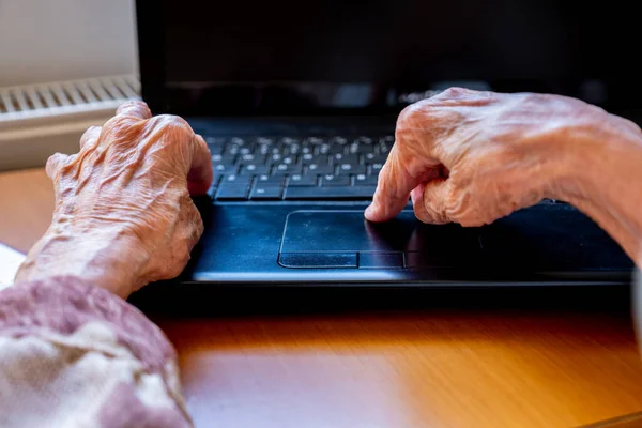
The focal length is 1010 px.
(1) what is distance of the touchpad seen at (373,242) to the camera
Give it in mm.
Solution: 847 mm or so.
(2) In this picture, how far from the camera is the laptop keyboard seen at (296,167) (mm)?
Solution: 988 mm, roughly.
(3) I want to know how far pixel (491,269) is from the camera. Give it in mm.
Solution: Pixel (491,269) sits about 804 mm away.
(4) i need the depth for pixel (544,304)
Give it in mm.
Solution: Pixel (544,304) sits about 815 mm away.
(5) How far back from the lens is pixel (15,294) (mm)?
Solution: It's about 691 mm away.
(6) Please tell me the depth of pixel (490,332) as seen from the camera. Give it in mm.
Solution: 789 mm or so.
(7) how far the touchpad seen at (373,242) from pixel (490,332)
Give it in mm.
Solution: That's roughly 126 mm.
